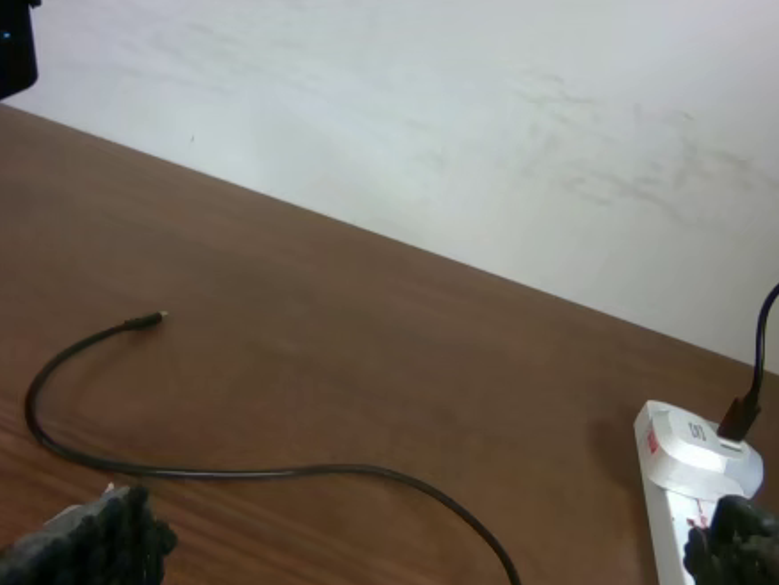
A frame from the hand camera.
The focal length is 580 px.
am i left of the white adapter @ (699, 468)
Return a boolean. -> true
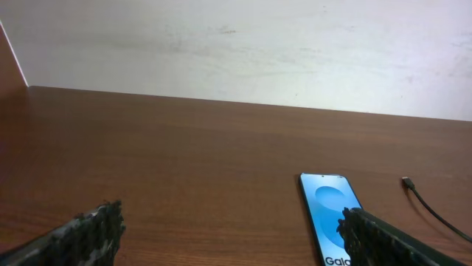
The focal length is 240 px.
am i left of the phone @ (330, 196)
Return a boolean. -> true
